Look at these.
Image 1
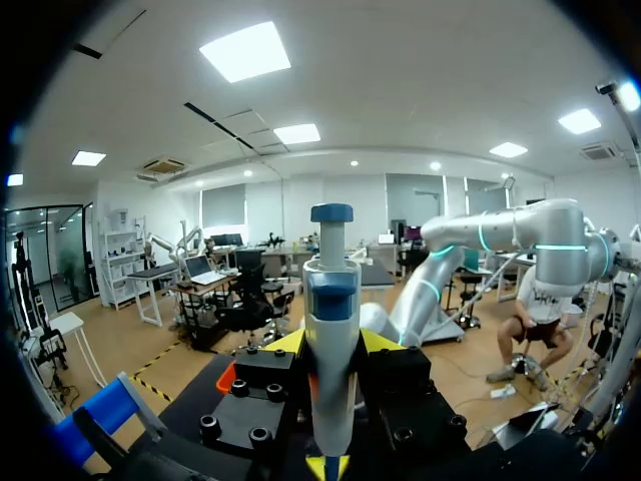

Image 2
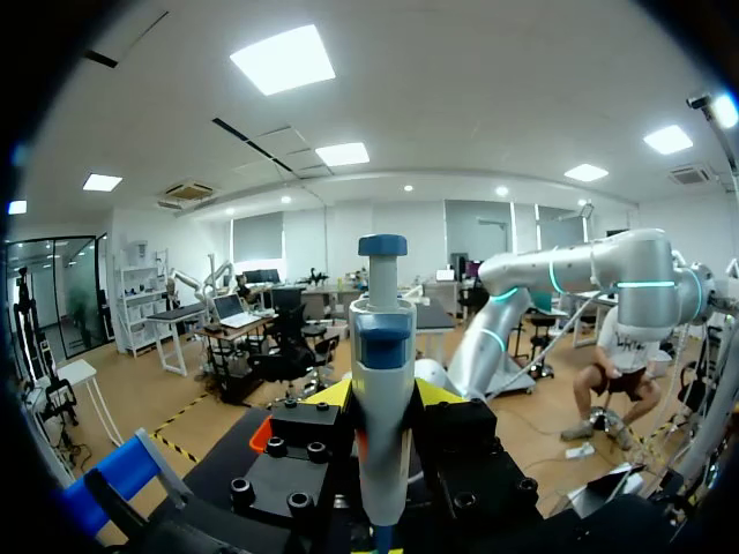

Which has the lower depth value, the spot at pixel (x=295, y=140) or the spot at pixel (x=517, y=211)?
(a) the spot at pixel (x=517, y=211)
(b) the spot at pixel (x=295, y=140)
(b)
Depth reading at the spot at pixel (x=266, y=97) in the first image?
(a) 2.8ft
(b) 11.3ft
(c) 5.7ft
(c)
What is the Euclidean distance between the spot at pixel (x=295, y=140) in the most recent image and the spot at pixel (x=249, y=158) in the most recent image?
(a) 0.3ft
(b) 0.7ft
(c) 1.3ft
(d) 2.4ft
(d)
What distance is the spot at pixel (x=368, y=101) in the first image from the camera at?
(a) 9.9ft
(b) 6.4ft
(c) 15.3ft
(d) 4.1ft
(b)
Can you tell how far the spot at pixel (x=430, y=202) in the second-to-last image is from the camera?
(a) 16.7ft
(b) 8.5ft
(a)
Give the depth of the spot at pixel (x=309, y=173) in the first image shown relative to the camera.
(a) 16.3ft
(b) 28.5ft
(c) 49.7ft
(a)
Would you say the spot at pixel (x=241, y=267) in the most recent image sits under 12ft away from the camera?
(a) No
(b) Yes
(a)
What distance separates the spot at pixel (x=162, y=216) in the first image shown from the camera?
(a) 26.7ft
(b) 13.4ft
(b)
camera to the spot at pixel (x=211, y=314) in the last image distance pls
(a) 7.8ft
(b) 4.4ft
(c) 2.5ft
(a)
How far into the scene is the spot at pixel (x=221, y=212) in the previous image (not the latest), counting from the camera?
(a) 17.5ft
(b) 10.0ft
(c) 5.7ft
(a)
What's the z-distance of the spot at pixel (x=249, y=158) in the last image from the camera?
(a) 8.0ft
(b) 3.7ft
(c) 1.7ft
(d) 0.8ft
(a)
